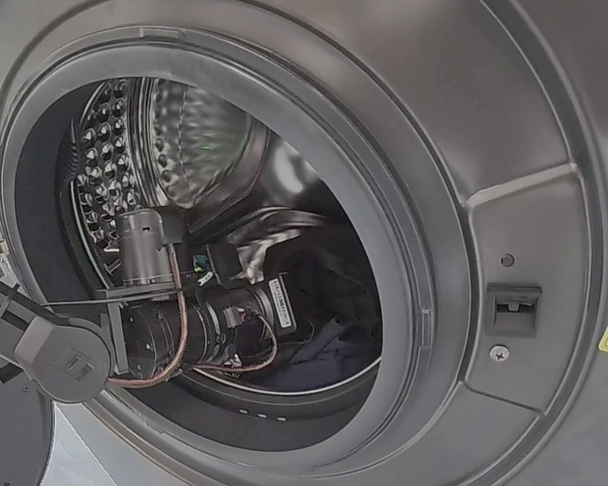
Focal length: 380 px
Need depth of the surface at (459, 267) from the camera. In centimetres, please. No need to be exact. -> Roughly 16 cm
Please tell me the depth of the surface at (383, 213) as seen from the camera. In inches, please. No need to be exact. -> Roughly 6 in
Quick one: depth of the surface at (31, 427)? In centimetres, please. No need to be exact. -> Roughly 28 cm
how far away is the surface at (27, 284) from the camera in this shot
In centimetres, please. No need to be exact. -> Roughly 28 cm
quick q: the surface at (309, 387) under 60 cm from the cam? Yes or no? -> Yes
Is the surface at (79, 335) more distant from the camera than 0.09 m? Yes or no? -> Yes
